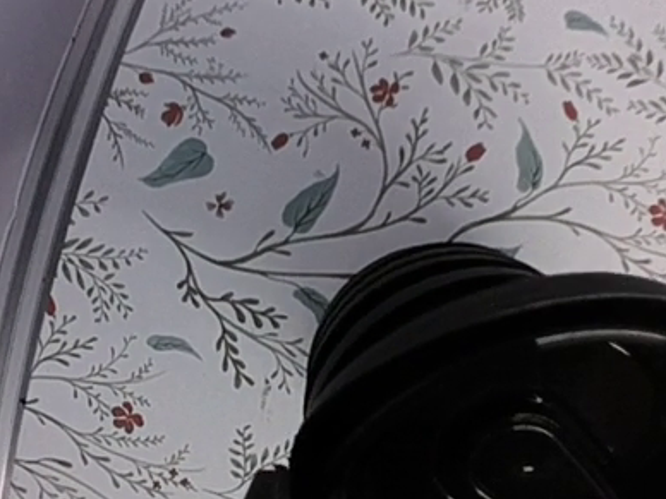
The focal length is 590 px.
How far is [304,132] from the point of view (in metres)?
0.25

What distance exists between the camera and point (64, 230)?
251mm

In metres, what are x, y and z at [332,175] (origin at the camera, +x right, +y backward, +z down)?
(0.000, -0.247, -0.031)

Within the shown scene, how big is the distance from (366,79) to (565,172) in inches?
3.83

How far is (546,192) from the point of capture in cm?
24.0

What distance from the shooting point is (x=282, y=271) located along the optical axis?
24.2 centimetres

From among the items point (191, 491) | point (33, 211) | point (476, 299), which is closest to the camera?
point (476, 299)

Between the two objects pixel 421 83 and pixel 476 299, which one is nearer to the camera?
pixel 476 299

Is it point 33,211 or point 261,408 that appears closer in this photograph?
point 261,408

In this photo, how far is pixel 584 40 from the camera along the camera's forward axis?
0.25 metres

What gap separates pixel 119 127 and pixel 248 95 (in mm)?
63

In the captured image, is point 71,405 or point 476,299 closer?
point 476,299

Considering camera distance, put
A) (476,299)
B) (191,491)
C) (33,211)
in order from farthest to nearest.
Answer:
1. (33,211)
2. (191,491)
3. (476,299)

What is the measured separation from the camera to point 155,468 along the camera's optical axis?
23.4 centimetres

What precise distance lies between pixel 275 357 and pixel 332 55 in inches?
5.32

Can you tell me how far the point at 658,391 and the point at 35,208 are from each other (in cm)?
27.2

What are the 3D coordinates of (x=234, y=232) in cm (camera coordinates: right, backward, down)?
(-4.2, -24.6, -0.7)

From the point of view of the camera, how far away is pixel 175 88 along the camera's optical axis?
0.26 meters

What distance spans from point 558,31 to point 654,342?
0.22 m

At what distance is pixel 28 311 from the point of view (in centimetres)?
25.0

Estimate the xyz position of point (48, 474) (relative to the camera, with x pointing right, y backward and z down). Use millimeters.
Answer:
(-129, -236, 106)

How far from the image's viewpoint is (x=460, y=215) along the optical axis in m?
0.24

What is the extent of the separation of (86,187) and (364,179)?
5.01 inches
